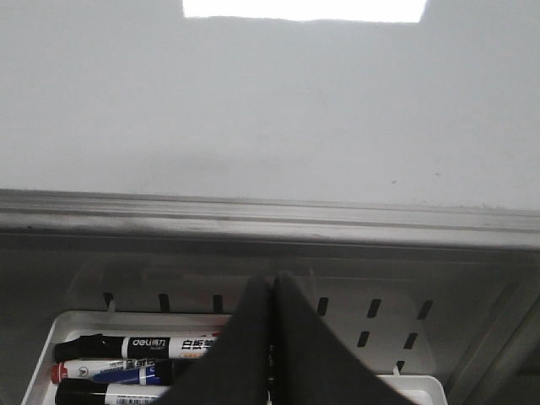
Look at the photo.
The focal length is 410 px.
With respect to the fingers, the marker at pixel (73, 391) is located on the left.
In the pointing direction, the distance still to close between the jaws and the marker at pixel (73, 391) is 4.4 in.
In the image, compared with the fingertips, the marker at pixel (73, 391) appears lower.
